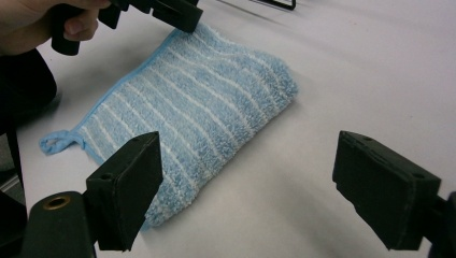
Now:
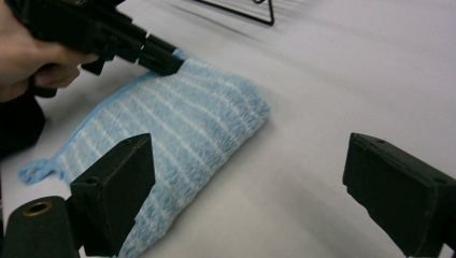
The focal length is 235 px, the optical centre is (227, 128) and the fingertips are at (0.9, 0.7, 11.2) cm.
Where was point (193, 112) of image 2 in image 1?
[221, 86]
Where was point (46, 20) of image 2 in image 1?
out of view
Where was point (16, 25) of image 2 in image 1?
out of view
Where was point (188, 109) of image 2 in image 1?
[215, 81]
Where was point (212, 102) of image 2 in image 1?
[243, 78]
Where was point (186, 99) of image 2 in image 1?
[212, 70]
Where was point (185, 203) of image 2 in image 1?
[212, 174]
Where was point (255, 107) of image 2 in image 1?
[285, 88]
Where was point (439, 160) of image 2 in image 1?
out of view
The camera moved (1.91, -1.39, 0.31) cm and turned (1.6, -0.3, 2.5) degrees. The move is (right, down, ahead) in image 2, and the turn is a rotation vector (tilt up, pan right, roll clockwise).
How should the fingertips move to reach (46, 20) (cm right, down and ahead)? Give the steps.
Match in image 1: out of view, so can't triangulate
Depth by eye ≈ 17.4 cm
Right of the camera ≈ -13.6 cm
Down from the camera ≈ -8.1 cm
From the fingertips = (right, down, depth) - fingertips = (-13.6, -8.1, 17.4) - (0.9, 0.7, 11.2) = (-14.5, -8.8, 6.2) cm
Between the fingers? no
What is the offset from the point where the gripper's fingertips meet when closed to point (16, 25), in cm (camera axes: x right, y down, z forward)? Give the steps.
Match in image 1: out of view, so can't triangulate
Depth by eye ≈ 18.1 cm
Right of the camera ≈ -16.4 cm
Down from the camera ≈ -8.1 cm
From the fingertips = (right, down, depth) - fingertips = (-16.4, -8.1, 18.1) - (0.9, 0.7, 11.2) = (-17.3, -8.8, 6.9) cm
Between the fingers? no
